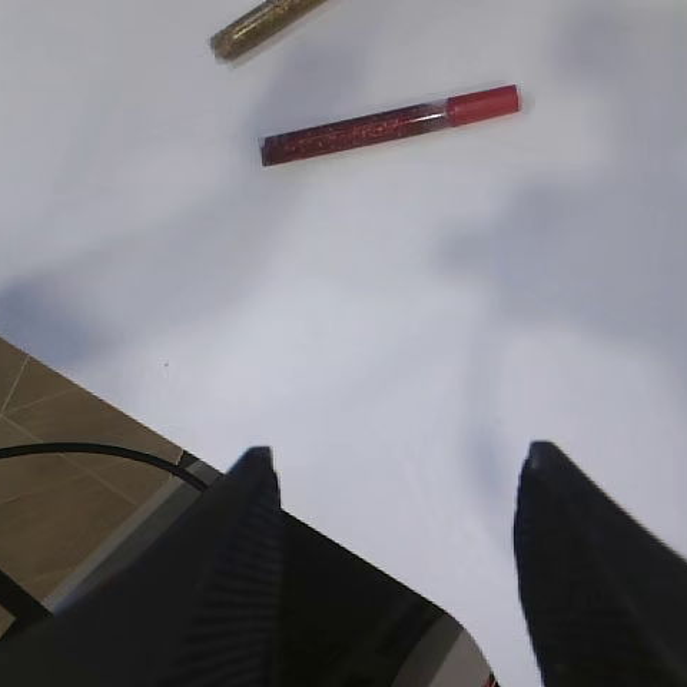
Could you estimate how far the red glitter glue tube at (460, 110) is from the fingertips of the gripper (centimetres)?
about 24.8 cm
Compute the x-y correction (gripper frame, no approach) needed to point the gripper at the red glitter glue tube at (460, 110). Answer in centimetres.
right 3.6 cm, then up 2.4 cm
